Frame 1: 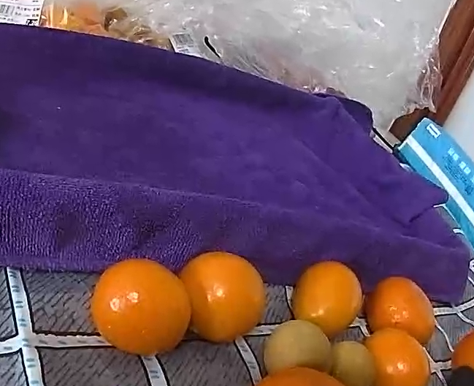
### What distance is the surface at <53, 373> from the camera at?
12 cm

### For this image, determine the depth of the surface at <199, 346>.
16 cm

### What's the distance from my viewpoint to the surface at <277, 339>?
16 cm

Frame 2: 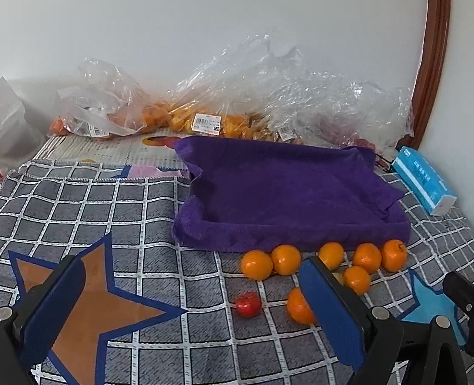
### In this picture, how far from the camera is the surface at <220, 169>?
41 cm

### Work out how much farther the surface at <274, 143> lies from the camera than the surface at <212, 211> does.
12 cm

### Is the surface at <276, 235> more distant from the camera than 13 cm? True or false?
true

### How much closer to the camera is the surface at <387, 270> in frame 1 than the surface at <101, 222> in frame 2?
4 cm

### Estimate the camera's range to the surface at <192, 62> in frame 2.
50 cm

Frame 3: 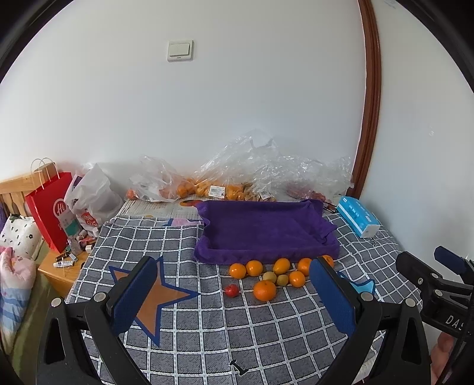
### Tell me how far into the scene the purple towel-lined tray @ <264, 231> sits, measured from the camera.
47 cm

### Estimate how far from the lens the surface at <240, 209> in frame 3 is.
53 cm

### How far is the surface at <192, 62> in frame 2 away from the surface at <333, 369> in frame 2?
57 cm

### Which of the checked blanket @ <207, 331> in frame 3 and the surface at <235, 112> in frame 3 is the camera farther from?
the surface at <235, 112> in frame 3

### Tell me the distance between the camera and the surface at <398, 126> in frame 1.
77 cm

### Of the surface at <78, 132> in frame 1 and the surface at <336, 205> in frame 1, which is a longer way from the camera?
the surface at <336, 205> in frame 1

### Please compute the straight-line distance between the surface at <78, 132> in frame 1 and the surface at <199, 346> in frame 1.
14 cm

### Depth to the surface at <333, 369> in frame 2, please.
19 cm

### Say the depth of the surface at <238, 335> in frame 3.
23 cm

